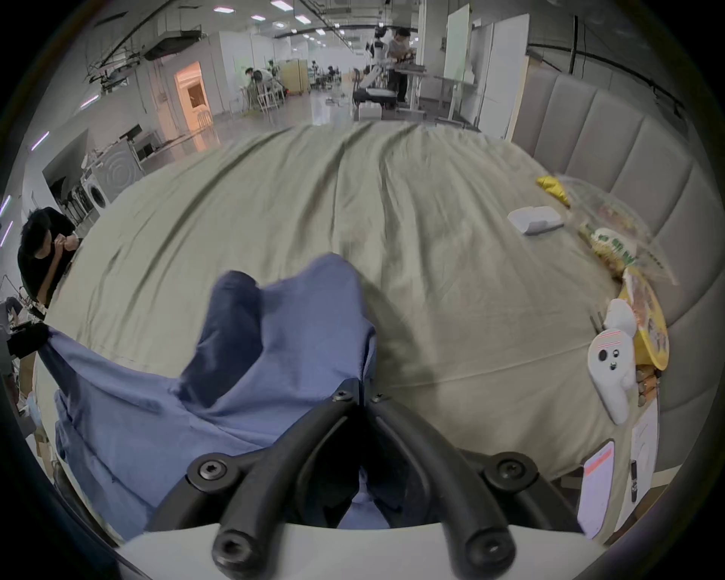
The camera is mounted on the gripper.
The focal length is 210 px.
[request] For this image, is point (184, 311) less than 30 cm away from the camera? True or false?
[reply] True
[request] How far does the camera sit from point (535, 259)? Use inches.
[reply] It's about 9.2 in away.
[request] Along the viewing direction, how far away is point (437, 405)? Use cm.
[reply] 15.1 cm.
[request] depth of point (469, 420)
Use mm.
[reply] Around 142 mm.
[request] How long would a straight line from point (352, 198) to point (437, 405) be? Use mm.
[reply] Around 278 mm, point to point.
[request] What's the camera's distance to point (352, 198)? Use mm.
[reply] That's 294 mm.
